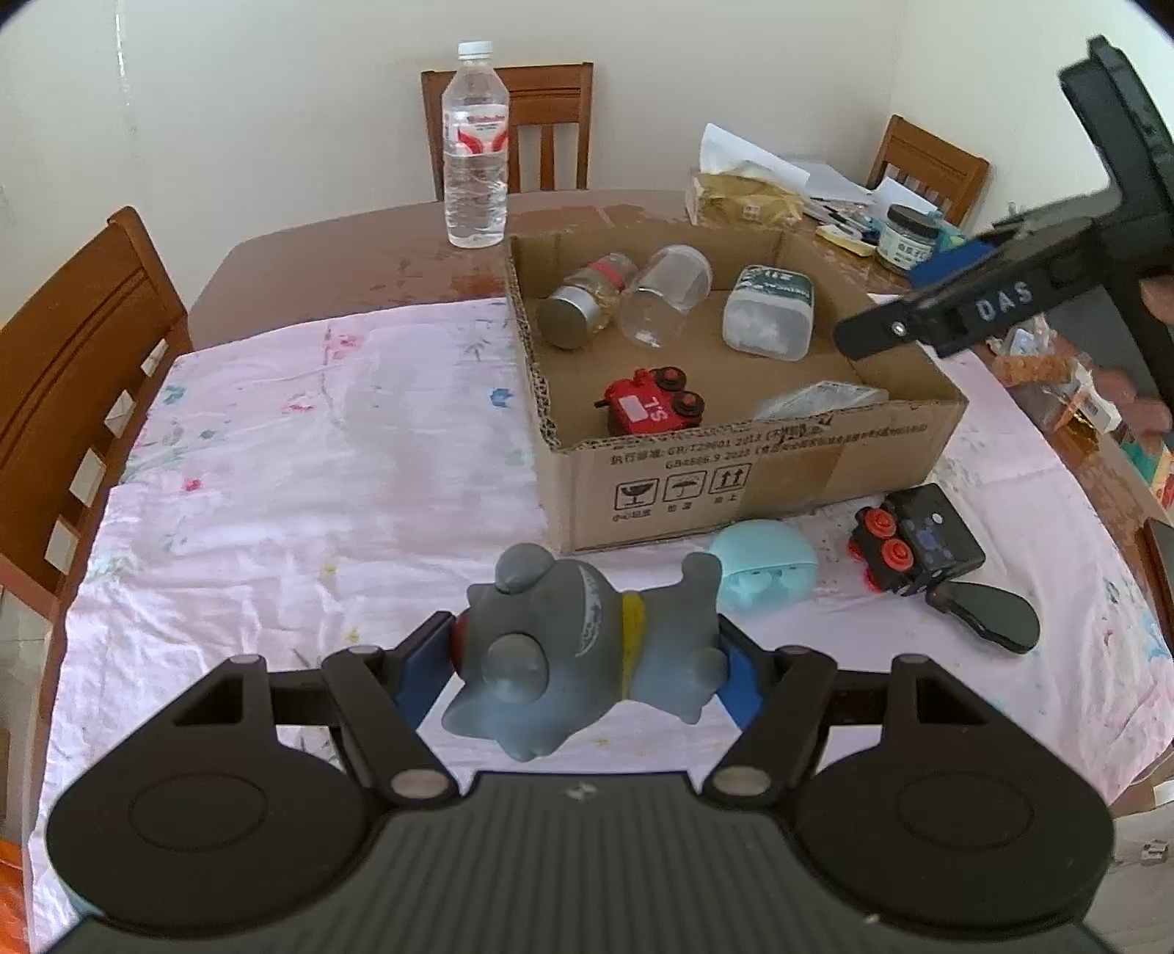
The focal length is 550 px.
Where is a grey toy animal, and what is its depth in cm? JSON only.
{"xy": [548, 647], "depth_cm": 11.9}
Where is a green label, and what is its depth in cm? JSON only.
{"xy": [780, 282], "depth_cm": 37.1}
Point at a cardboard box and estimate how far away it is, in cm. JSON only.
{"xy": [719, 472], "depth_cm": 25.1}
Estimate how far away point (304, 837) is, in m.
0.04
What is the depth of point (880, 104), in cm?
113.0
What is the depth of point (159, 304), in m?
0.43
